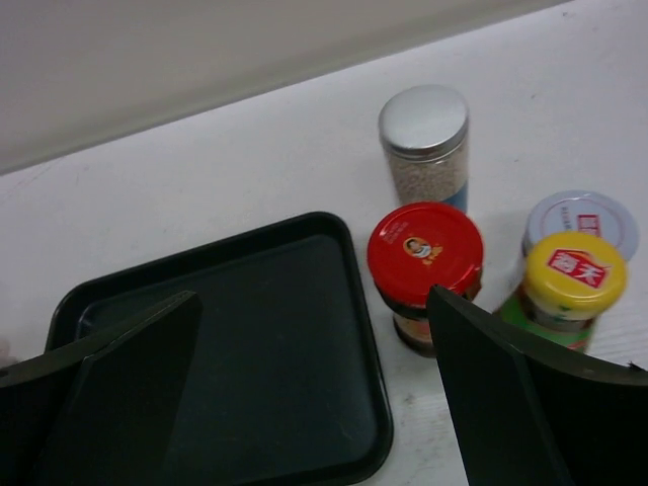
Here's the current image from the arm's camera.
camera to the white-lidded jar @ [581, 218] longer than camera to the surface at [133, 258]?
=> No
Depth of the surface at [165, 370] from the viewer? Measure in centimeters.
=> 12 centimeters or so.
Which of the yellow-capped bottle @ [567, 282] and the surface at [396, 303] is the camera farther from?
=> I'd go with the surface at [396, 303].
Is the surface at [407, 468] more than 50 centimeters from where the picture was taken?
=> No
